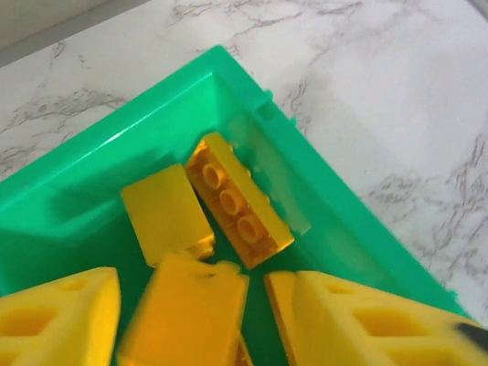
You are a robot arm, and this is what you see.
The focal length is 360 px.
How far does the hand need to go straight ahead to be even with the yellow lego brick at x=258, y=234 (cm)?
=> approximately 6.8 cm
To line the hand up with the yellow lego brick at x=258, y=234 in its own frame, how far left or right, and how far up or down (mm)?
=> right by 24 mm and down by 35 mm
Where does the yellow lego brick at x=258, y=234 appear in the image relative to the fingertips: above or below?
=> above
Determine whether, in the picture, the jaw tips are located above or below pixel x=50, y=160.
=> below
